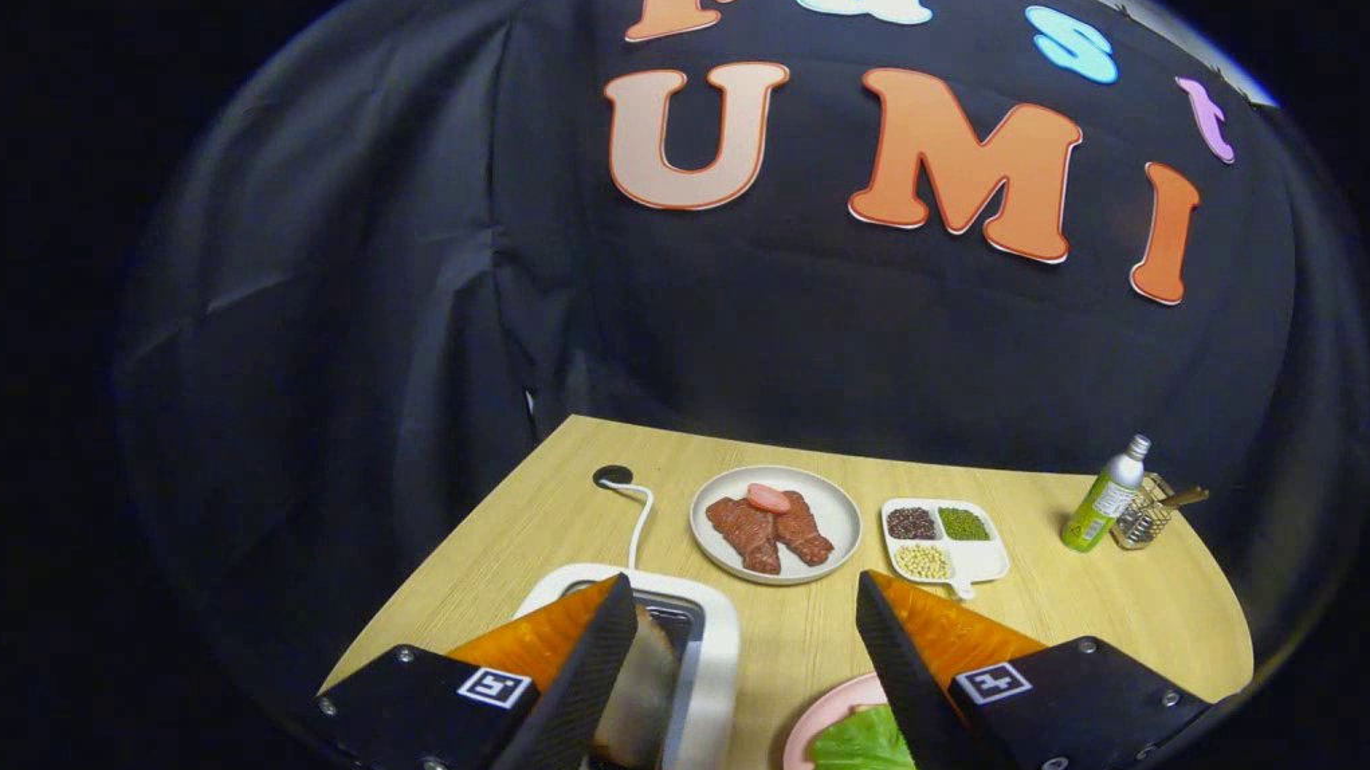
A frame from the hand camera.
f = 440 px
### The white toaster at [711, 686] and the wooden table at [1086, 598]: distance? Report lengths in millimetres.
488 millimetres

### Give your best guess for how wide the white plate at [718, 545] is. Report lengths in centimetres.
19.5 centimetres

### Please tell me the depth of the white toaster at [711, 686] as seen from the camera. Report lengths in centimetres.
15.9 centimetres

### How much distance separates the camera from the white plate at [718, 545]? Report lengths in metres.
0.446 metres

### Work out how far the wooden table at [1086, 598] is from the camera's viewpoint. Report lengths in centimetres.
36.0 centimetres

